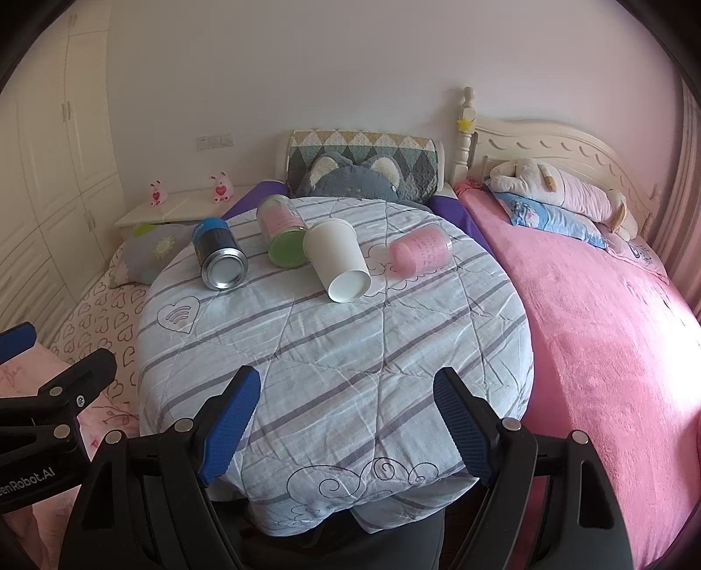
Input: Someone behind the camera is looking at the green lid. Which way should they turn their head to see the small pink cup at x=424, y=250, left or right?
Output: right
Input: Which way should a wrist camera swing, right or left, to re-center its view from the green lid to the small pink cup at x=424, y=250?
Output: right
